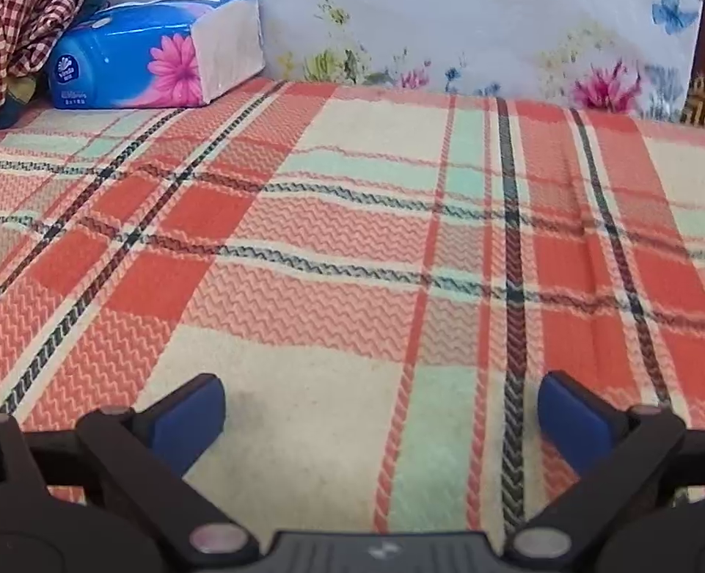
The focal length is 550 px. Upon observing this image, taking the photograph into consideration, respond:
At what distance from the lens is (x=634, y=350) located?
0.168 m

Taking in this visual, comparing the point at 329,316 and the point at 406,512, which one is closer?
the point at 406,512

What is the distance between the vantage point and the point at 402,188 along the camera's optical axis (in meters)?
0.245

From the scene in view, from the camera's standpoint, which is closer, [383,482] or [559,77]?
[383,482]

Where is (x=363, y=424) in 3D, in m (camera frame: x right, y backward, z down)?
(0.003, -0.149, 0.038)

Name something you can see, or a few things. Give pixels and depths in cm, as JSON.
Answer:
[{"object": "blue tissue pack", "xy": [160, 54], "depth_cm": 30.4}]

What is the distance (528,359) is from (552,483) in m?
0.046

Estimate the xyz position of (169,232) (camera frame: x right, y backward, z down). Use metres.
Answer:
(-0.076, -0.218, -0.022)

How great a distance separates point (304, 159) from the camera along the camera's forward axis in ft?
0.867

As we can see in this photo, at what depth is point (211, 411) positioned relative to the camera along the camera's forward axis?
13.2 cm

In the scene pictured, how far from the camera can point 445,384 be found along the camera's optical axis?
0.522 feet

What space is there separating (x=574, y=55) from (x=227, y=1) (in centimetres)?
24.7

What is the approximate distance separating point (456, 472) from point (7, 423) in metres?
0.106

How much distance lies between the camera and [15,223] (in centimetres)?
22.2

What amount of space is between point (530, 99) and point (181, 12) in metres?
0.252

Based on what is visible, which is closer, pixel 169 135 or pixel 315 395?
pixel 315 395

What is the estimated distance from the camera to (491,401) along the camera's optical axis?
15.3 centimetres

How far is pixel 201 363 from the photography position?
0.541ft
